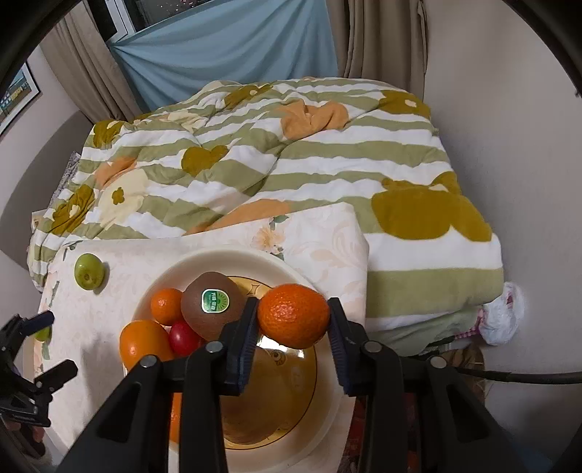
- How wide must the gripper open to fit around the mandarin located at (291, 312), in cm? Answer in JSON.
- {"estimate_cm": 3.5}
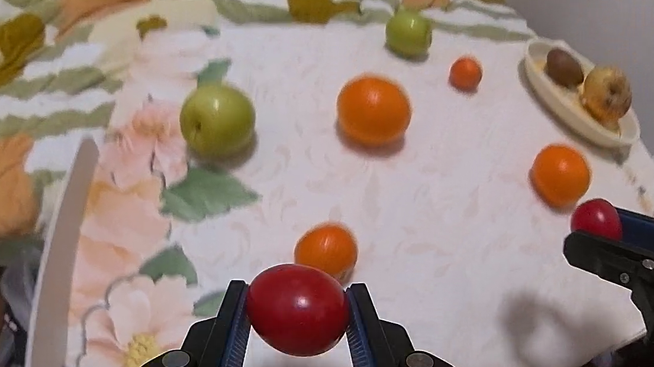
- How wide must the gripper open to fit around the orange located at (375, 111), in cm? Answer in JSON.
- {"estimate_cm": 5.7}
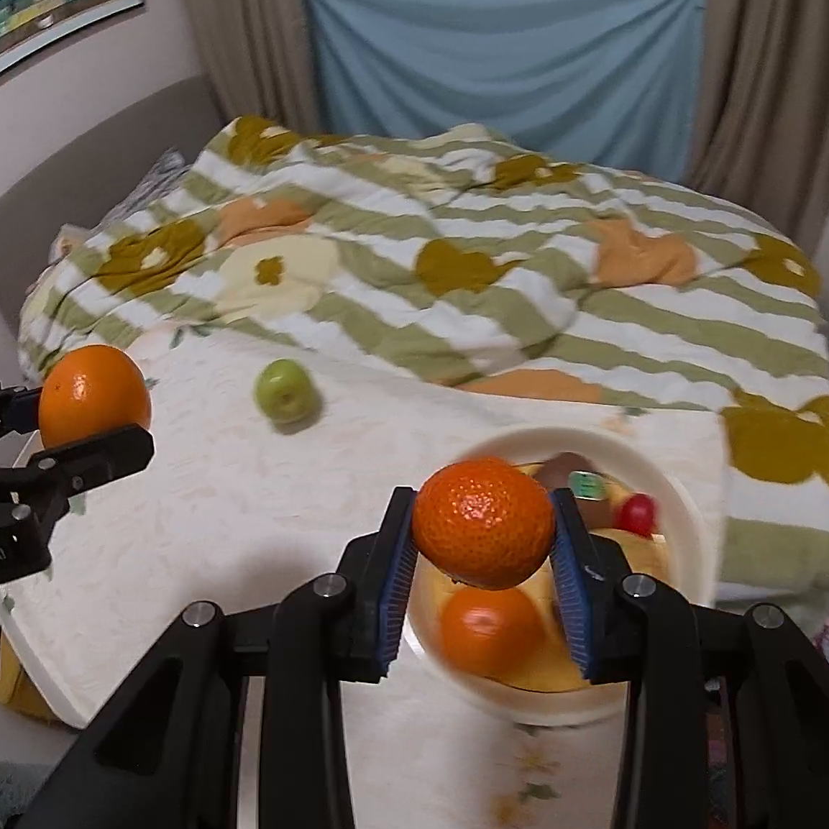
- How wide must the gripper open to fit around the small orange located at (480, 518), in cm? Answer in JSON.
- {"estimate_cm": 3.6}
